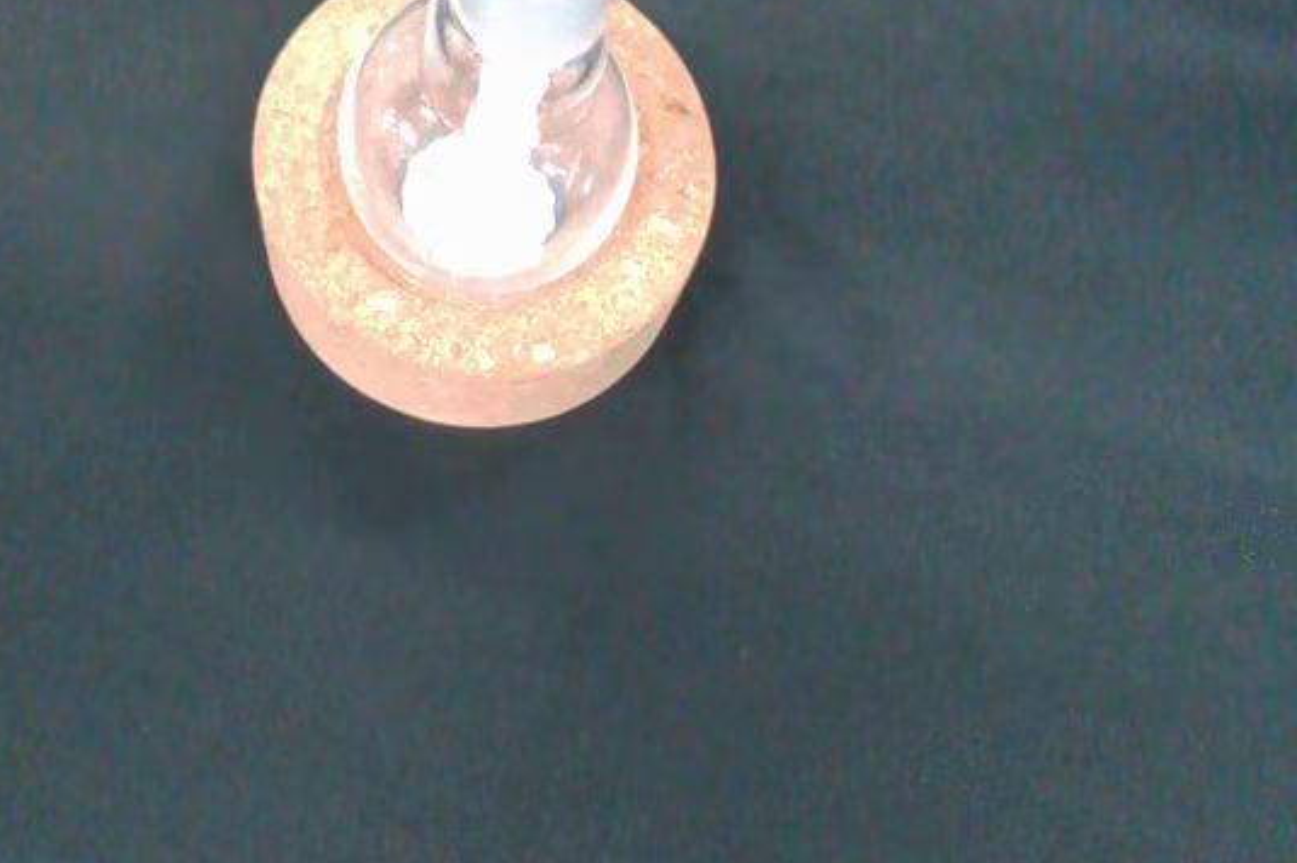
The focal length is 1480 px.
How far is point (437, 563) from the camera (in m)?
0.263
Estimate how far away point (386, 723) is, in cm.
25.6
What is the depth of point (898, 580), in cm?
27.2
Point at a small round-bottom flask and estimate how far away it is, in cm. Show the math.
Pixel: (486, 115)
Edges: (341, 117), (637, 127)
Span in the image = sqrt((637 - 341)^2 + (127 - 117)^2) = 296 px
True span: about 4.8 cm
Distance = focal length * true span / span in the image = 1480 * 4.8 / 296 = 24.0 cm
